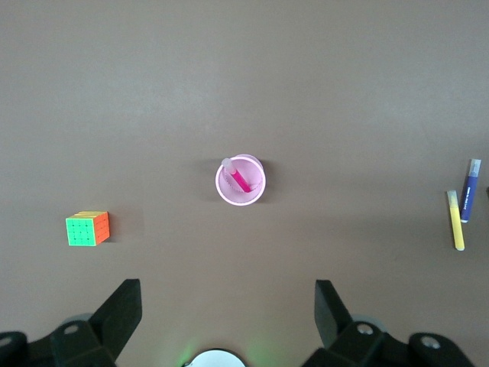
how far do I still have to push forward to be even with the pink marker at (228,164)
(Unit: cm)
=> 36.8 cm.
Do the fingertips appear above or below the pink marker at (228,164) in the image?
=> Below.
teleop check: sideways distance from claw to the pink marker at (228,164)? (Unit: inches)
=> 0.9 in to the left.
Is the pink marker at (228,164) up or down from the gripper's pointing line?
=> Up.
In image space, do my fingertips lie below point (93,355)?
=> No.
